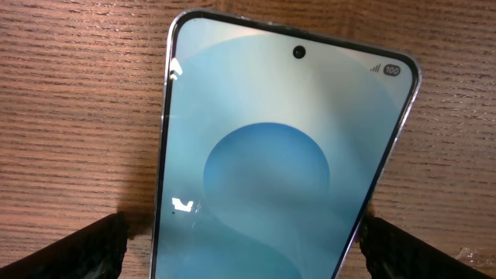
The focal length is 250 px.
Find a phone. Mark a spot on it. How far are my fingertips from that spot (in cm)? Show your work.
Where the fingertips would meet: pixel (245, 229), depth: about 9.5 cm
Phone: pixel (288, 99), depth: about 7.8 cm
Forward = object depth - fingertip depth = 7.8 - 9.5 = -1.7 cm
Right of the fingertips: about 1.3 cm
Down from the fingertips: about -4.6 cm
Straight-line distance = sqrt(forward^2 + right^2 + down^2) = sqrt((-1.7)^2 + 1.3^2 + (-4.6)^2) = 5.1 cm
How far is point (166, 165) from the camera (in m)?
0.09
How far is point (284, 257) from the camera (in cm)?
9.8
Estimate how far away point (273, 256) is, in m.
0.10
